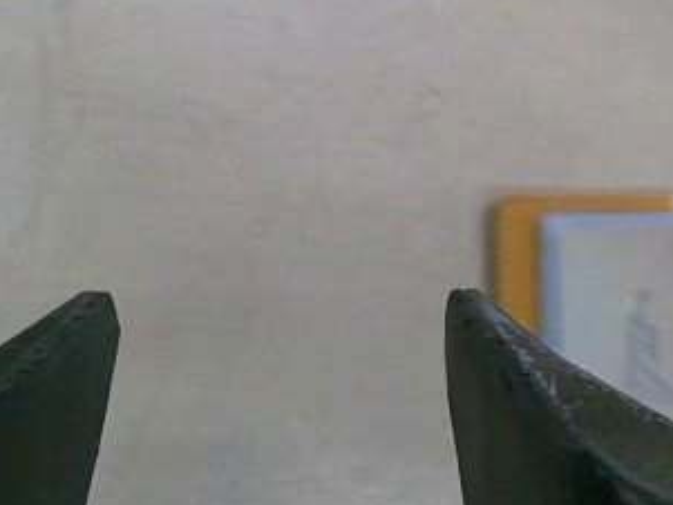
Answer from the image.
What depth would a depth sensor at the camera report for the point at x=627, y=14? about 26.1 cm
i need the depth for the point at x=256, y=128 about 22.7 cm
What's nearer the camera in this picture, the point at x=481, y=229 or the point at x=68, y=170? the point at x=68, y=170
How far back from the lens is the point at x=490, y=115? about 24.7 cm
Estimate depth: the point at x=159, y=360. about 22.0 cm
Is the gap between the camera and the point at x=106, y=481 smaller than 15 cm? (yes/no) no
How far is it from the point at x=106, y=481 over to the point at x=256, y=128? about 9.5 cm
